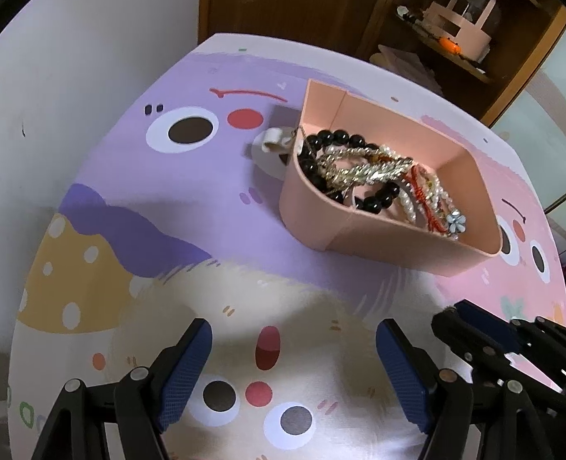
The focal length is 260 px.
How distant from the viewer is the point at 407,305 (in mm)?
159

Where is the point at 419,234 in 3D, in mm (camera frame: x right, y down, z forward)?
(79, 1, 134)

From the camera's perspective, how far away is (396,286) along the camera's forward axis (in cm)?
16.4

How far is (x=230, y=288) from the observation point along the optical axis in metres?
0.14

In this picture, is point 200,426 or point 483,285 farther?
point 483,285

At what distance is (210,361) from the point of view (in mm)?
123

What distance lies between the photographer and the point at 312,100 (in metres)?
0.20

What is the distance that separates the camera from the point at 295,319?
0.14m

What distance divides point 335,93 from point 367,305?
171mm

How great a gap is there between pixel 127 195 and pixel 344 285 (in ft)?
0.55

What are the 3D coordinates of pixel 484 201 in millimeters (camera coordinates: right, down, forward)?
(178, -31, 176)

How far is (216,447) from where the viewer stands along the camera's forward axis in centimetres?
9.8

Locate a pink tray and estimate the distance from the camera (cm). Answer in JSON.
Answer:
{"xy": [316, 219], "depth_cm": 14.2}

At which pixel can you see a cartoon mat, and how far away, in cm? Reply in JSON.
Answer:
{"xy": [126, 206], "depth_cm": 16.0}

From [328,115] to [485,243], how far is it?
0.18 meters

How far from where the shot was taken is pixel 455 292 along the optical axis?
171 mm

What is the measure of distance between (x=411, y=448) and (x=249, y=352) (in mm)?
131

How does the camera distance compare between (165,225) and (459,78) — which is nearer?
(165,225)
